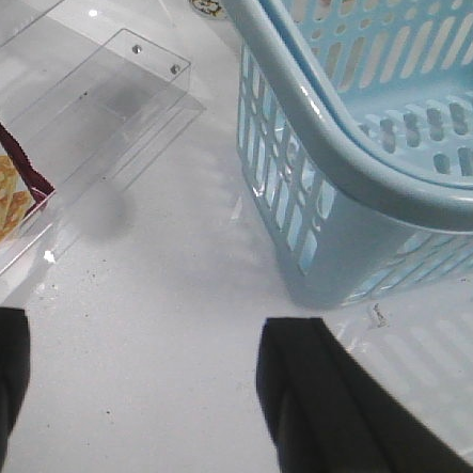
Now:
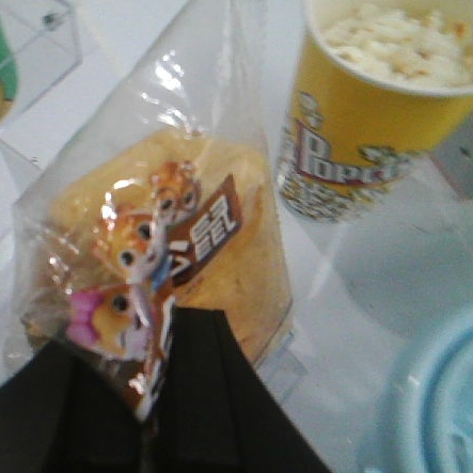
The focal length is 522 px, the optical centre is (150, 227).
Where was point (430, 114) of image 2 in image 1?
out of view
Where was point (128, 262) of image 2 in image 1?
out of view
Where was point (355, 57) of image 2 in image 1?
out of view
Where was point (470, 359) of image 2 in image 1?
out of view
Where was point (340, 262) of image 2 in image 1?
[238, 43]
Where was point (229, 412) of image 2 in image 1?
on the gripper
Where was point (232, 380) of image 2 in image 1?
on the gripper
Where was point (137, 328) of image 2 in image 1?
out of view
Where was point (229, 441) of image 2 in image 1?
on the gripper
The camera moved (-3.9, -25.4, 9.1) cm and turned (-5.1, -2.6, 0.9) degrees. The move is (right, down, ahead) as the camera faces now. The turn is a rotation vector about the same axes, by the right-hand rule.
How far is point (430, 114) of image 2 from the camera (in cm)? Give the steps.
Match in image 1: out of view, so can't triangulate
Depth by eye ~ 27.5 cm
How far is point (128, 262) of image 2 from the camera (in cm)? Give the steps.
Match in image 1: out of view, so can't triangulate
Depth by eye ~ 10.1 cm
